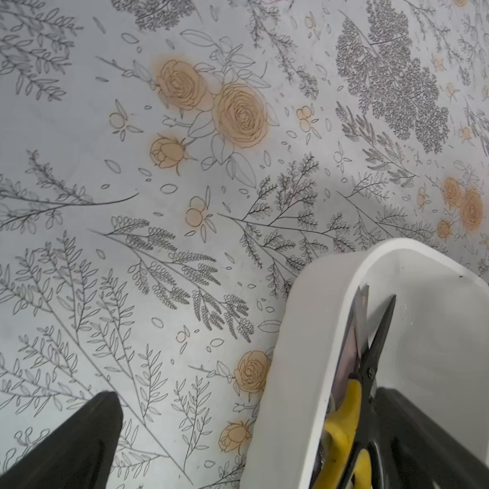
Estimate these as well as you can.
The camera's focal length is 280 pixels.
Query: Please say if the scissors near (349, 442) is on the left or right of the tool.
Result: right
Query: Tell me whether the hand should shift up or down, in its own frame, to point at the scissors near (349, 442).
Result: down
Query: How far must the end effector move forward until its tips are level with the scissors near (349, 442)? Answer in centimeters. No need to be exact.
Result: 4 centimeters
